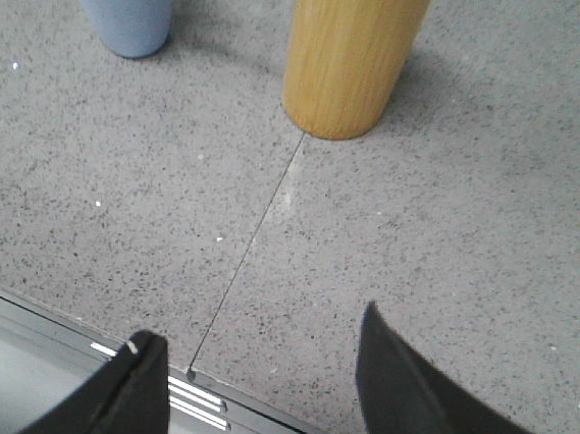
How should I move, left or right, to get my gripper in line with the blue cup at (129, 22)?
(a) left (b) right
(a)
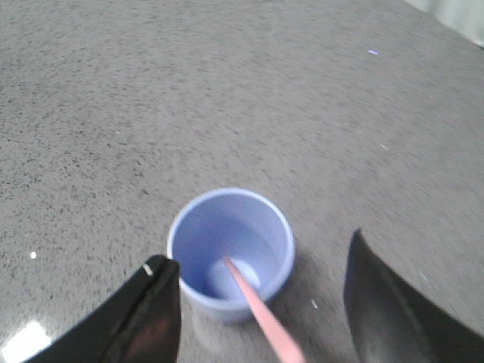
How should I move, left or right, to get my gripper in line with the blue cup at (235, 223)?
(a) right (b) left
(b)
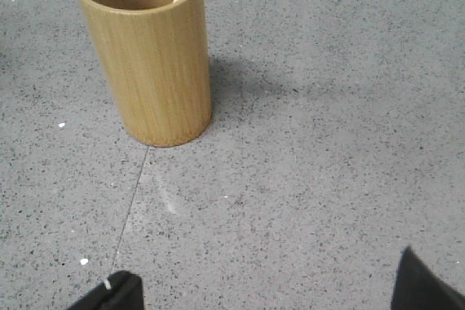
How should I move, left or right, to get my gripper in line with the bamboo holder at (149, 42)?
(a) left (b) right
(a)
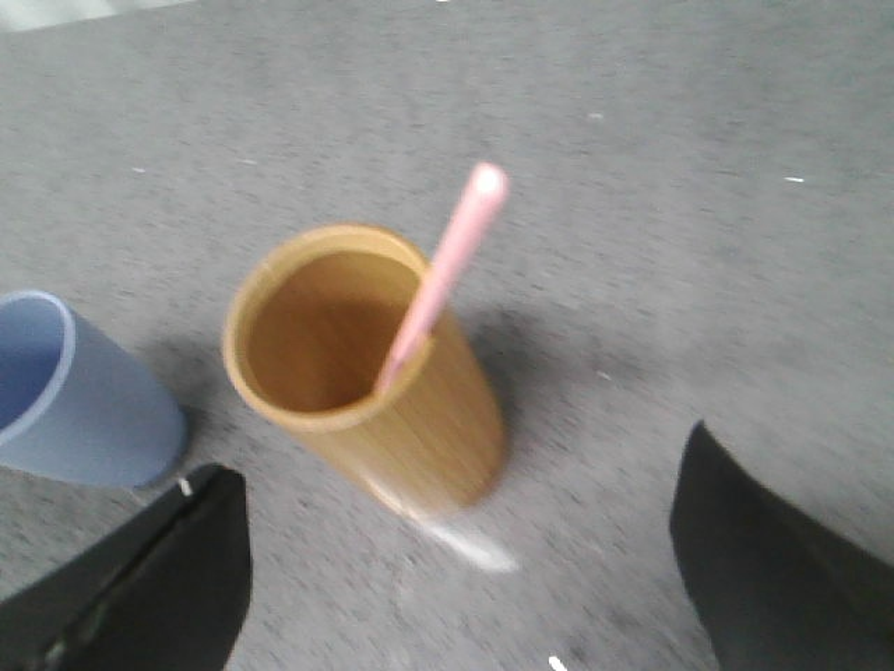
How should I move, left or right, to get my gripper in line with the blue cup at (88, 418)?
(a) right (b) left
(b)
